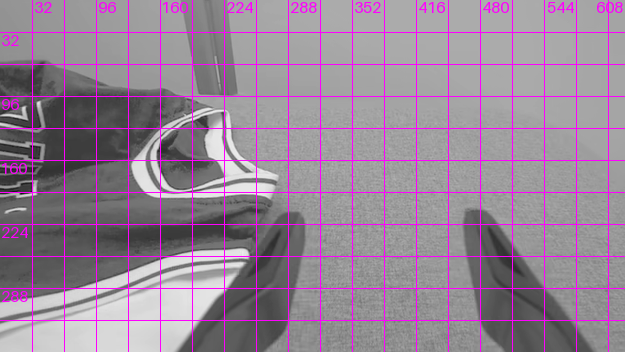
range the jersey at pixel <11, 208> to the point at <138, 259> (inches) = 3.2
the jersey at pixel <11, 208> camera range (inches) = 9.6
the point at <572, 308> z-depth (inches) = 8.6
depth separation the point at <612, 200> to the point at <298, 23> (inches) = 15.6
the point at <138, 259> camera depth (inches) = 8.9
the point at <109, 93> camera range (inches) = 11.6
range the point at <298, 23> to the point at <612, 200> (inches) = 22.1
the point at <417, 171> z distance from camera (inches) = 13.2
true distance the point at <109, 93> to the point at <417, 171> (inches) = 9.3
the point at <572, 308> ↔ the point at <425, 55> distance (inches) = 23.1
